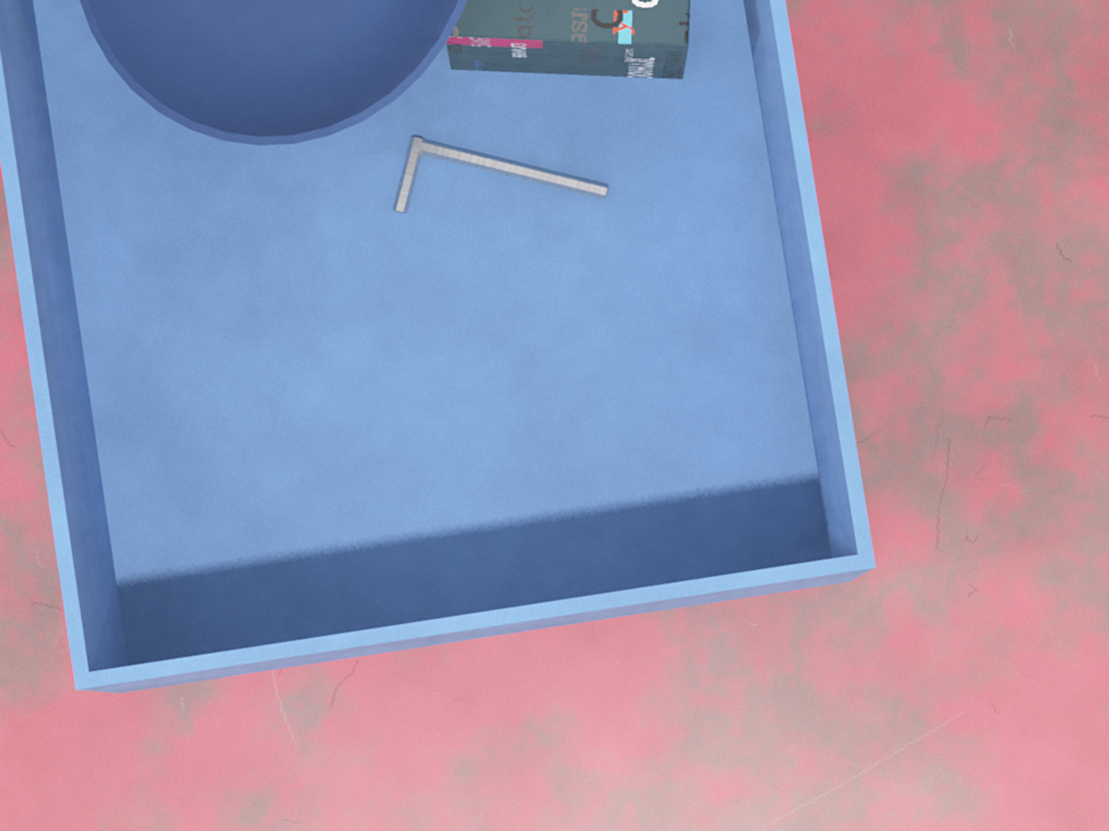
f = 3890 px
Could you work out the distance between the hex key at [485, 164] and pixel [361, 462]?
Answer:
Approx. 0.11 m
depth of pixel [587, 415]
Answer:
Approx. 1.37 m
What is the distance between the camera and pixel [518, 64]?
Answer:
Approx. 1.36 m
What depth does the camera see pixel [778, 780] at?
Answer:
Approx. 1.36 m
